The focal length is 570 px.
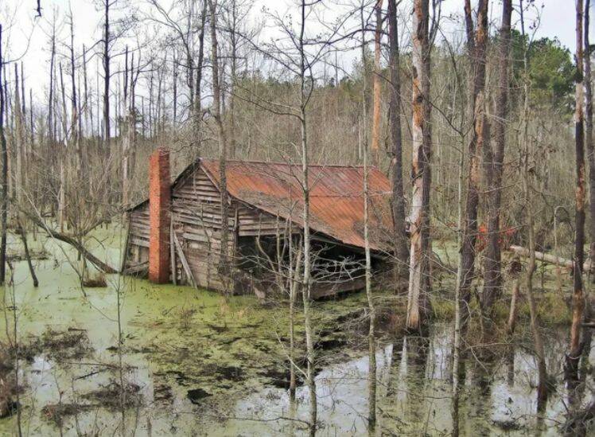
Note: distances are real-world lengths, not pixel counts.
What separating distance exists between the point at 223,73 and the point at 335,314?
22.5 feet

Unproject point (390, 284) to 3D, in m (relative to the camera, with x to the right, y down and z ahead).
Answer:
(2.41, 1.70, 14.62)

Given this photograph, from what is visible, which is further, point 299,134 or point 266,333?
point 299,134

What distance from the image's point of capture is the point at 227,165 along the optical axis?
1625 centimetres

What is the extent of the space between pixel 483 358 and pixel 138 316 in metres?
7.42

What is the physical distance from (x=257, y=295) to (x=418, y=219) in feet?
16.8

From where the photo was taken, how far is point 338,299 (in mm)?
15273

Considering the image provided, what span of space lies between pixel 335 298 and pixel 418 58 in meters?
6.85

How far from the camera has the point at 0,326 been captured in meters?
11.6

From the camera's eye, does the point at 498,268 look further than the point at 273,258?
No

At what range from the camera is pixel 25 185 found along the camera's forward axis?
82.8 ft

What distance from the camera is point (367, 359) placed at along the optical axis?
1062 cm

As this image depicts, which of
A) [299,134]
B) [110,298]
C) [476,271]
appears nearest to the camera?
[476,271]

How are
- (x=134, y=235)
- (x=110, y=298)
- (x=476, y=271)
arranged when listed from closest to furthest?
1. (x=476, y=271)
2. (x=110, y=298)
3. (x=134, y=235)

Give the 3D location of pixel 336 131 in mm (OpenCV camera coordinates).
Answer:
(2199, -4842, 31734)

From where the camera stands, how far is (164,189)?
54.0 ft

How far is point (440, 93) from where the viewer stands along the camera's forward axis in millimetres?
6707

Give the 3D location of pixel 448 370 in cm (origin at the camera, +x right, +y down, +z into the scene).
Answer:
(261, 263, 984)

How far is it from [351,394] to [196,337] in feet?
12.6

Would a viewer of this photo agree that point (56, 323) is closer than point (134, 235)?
Yes

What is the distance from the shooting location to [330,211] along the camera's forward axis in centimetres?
1680

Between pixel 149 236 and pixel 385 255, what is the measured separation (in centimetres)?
698

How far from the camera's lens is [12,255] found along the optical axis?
760 inches
